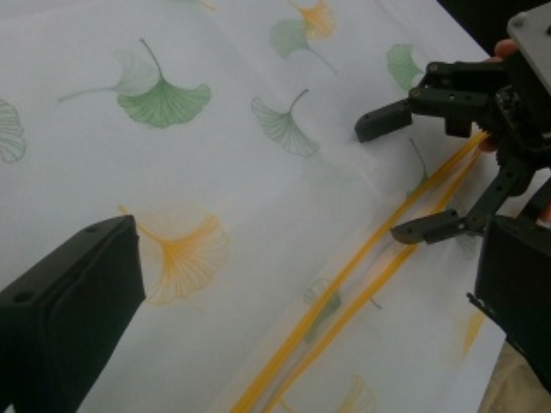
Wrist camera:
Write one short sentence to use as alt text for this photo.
A black robotic gripper by yellow-orange strands on a white sheet with a ginkgo leaf print.

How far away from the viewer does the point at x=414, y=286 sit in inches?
9.7

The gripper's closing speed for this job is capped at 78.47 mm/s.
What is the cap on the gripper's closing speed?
78.47 mm/s

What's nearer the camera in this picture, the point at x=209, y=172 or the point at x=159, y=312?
point at x=159, y=312

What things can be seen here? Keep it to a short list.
Leaf-print sheet, yellow-orange strands, black robotic gripper, dark jaws, part of a hand

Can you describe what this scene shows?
A white sheet printed with green and yellow ginkgo leaves covers most of the view. On the right, a black robotic gripper is near some yellow-orange strands that run diagonally across the sheet. Dark gripper jaws also show at the left and right edges.

